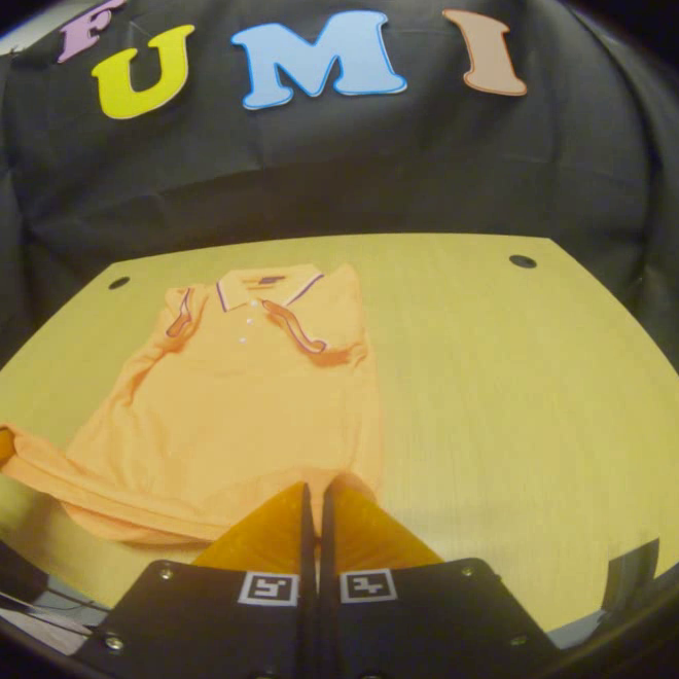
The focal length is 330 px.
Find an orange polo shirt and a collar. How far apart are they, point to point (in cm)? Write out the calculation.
Orange polo shirt: pixel (237, 416), depth ~ 30.7 cm
Collar: pixel (278, 282), depth ~ 50.3 cm
Offset in the image plane ~ 18.9 cm
Depth offset = 50.3 - 30.7 = 19.6 cm
Distance = sqrt(offset in the image plane**2 + depth offset**2) = sqrt(18.9**2 + 19.6**2) = 27.2 cm
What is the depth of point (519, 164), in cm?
52.3
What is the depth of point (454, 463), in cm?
24.1
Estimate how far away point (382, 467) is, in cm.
24.9
